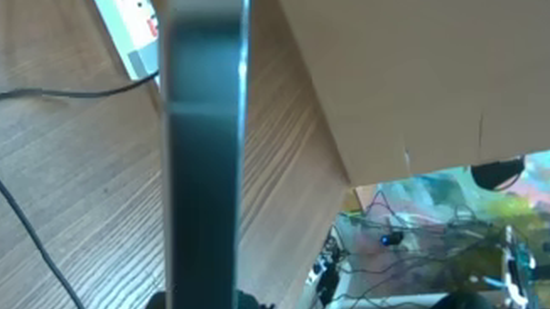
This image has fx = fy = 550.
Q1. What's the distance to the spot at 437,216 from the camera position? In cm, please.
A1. 254.4cm.

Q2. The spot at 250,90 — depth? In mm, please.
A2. 761mm.

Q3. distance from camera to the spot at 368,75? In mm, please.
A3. 910mm.

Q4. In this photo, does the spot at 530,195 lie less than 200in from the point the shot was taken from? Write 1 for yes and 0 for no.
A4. 1

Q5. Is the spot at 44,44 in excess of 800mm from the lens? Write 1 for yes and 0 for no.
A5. 0

